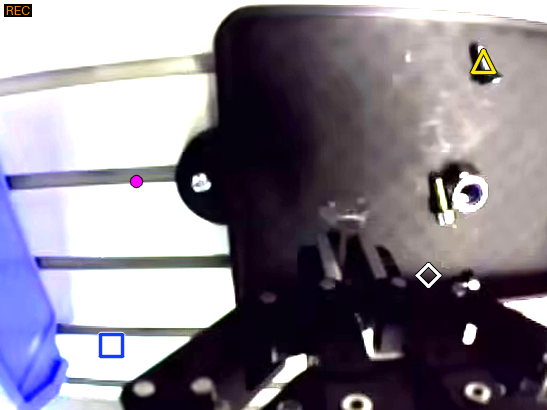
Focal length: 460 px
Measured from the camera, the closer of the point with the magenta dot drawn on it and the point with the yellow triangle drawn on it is the point with the yellow triangle drawn on it.
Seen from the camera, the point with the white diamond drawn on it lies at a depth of 9 in.
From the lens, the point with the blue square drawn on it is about 10 in away.
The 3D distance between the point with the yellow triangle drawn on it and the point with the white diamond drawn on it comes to 5 in.
